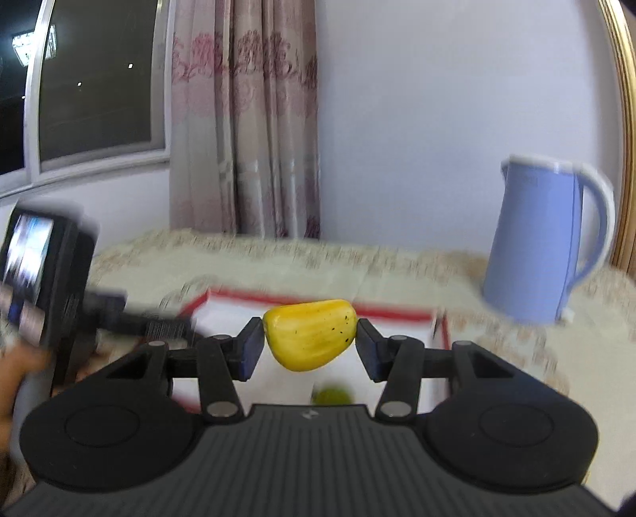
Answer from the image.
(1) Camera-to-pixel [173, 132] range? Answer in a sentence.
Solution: It's 925 mm away.
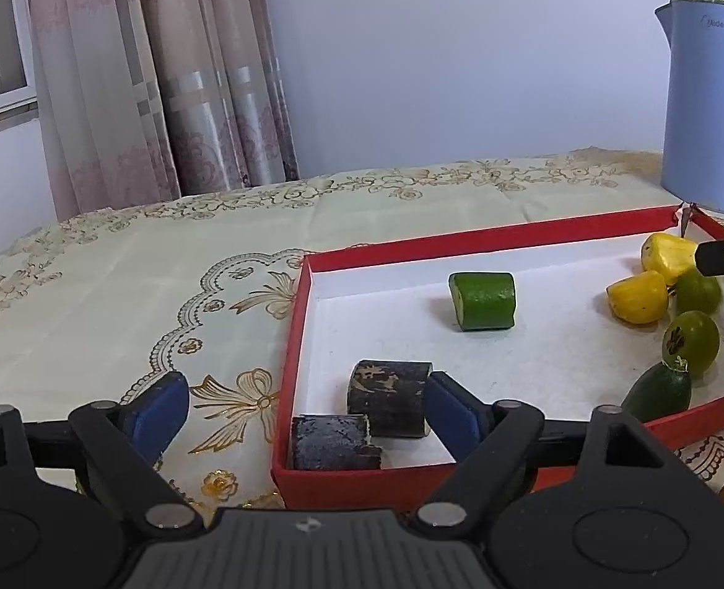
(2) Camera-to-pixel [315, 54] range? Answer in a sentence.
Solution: It's 1163 mm away.
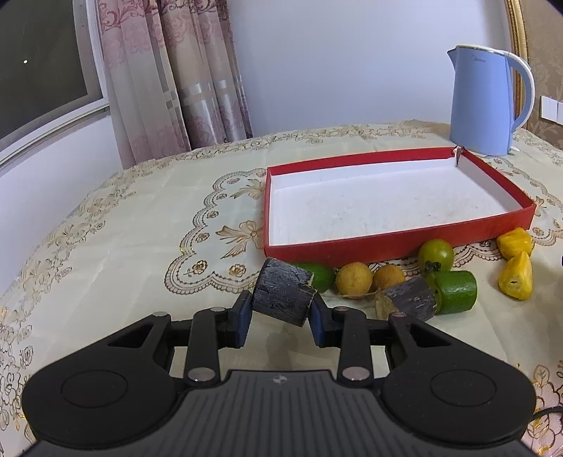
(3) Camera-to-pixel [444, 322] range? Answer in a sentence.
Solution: It's 163 mm away.
